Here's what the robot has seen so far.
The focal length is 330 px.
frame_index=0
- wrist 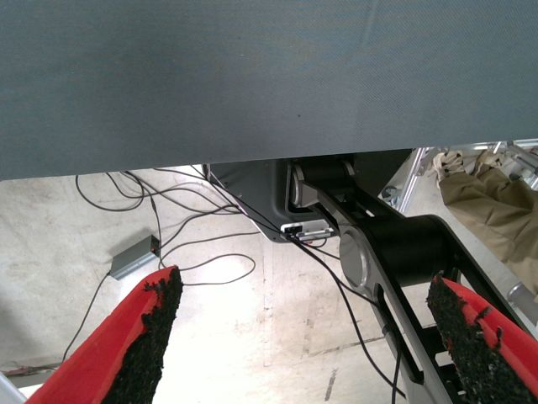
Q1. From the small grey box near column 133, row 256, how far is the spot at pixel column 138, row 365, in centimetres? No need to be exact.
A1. 139cm

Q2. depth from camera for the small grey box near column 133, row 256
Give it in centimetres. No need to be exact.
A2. 133cm

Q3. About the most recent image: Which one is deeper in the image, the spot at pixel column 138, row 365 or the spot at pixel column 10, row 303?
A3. The spot at pixel column 10, row 303

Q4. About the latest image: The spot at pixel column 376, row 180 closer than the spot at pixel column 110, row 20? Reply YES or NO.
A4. NO

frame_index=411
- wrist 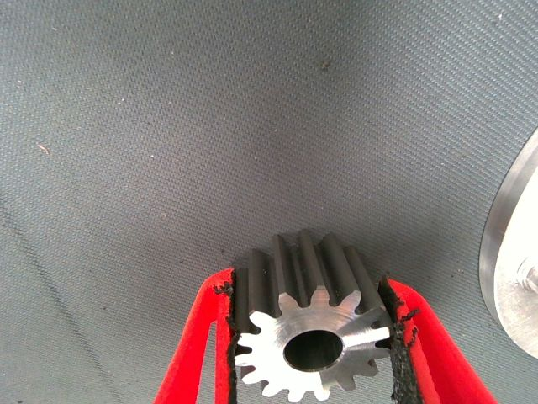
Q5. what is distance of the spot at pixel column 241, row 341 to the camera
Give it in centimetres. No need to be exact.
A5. 8cm

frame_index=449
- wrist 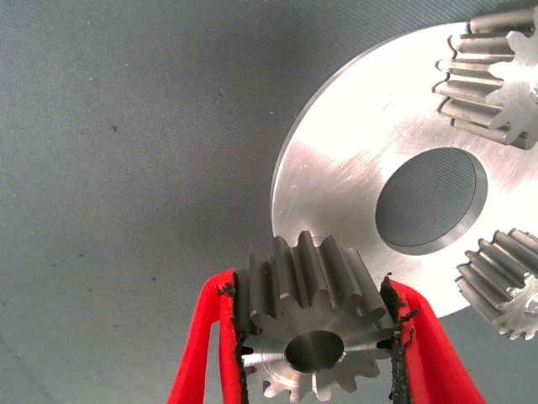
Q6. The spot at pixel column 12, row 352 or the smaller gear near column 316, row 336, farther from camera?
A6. The spot at pixel column 12, row 352

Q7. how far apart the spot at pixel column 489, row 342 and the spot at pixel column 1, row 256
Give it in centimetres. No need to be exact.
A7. 26cm

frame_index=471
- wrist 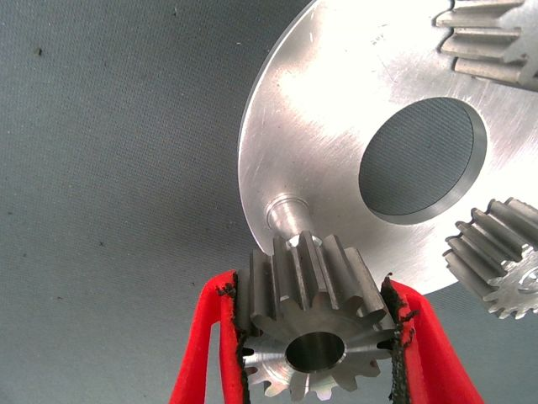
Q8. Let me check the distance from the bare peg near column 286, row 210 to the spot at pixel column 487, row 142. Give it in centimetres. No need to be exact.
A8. 8cm

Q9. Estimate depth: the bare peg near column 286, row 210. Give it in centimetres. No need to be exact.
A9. 12cm

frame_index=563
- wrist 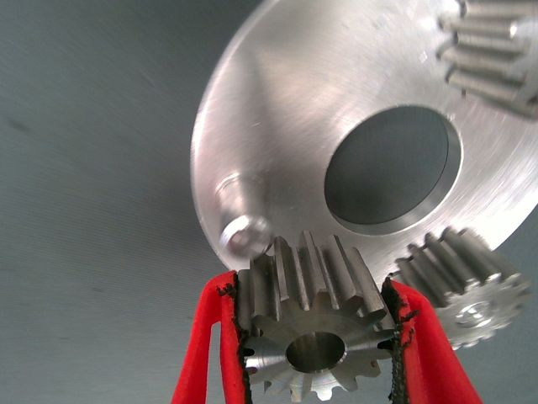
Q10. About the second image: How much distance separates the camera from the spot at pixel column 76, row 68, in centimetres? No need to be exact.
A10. 7cm

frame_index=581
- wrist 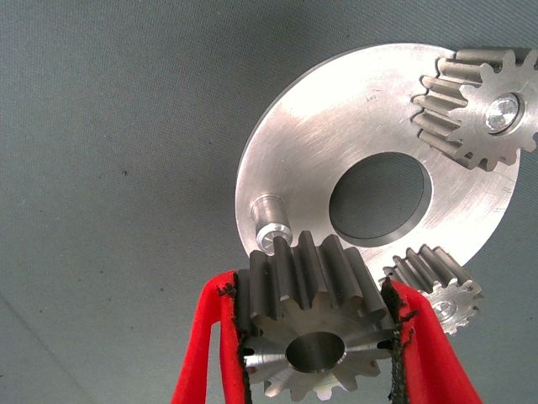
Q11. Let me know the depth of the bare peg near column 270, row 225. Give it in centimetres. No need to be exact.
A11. 13cm

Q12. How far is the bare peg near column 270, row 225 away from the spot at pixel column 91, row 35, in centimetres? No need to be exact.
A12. 10cm

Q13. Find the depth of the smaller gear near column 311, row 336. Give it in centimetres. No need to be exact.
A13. 9cm

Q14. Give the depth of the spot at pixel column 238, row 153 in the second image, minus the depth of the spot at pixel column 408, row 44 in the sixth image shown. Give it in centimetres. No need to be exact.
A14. -4cm

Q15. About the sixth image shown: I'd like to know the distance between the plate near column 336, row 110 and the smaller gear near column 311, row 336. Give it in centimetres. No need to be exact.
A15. 9cm

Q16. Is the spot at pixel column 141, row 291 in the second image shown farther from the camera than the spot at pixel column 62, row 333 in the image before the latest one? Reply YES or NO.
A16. NO

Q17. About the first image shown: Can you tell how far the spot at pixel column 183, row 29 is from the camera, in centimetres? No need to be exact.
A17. 17cm

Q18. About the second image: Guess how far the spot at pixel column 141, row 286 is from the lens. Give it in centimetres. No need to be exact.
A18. 10cm

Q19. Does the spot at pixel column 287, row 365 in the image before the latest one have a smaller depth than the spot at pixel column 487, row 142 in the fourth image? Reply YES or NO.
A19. YES

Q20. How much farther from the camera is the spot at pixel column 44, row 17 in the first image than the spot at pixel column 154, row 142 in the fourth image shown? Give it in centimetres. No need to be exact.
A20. 4cm

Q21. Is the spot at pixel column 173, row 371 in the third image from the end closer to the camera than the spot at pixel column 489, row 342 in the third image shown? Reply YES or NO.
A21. YES

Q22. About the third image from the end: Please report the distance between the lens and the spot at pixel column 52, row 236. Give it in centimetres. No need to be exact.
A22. 12cm

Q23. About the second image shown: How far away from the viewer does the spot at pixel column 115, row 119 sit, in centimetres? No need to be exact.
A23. 8cm

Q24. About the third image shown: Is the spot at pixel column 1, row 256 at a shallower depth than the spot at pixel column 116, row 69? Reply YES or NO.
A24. NO

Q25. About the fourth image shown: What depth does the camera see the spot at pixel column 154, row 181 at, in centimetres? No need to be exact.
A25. 12cm

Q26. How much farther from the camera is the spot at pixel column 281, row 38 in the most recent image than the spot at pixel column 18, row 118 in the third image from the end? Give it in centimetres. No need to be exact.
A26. 3cm

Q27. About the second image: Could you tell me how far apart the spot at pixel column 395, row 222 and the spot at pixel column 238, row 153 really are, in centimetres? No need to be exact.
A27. 5cm

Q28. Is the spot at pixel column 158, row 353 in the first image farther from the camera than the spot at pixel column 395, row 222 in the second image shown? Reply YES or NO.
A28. NO

